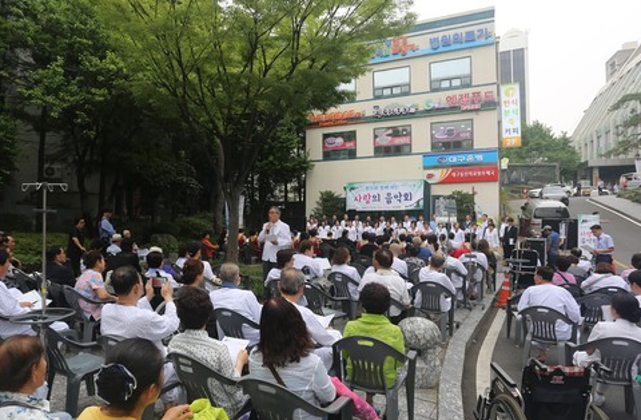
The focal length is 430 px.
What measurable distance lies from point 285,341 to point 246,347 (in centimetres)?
89

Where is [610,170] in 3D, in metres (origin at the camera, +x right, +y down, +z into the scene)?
(37.28, -4.98, 58.95)

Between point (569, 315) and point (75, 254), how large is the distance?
352 inches

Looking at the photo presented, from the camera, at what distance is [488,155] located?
22833mm

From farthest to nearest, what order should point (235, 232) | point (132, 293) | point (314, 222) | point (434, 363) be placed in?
point (314, 222), point (235, 232), point (434, 363), point (132, 293)

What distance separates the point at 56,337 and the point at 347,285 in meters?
3.99

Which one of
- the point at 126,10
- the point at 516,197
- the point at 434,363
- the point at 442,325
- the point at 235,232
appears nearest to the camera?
the point at 434,363

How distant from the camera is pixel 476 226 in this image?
17241 mm

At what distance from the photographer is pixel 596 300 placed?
5.98m

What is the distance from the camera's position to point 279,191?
26816mm

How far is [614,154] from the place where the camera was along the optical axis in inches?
1715

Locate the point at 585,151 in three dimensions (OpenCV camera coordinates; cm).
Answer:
(4447, -967, 7690)

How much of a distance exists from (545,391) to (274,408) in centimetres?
191

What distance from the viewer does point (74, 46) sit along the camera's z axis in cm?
1300

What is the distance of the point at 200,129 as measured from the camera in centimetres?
1110

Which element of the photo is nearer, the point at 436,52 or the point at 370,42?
the point at 370,42

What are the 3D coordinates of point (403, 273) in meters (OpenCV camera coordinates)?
(1.41, 1.09, 7.44)

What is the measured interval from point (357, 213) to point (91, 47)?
52.7ft

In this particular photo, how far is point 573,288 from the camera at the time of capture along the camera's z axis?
6598 mm

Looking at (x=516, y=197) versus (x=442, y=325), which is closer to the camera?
(x=442, y=325)

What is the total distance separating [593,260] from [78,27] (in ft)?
50.8

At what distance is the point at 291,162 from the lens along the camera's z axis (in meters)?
25.0
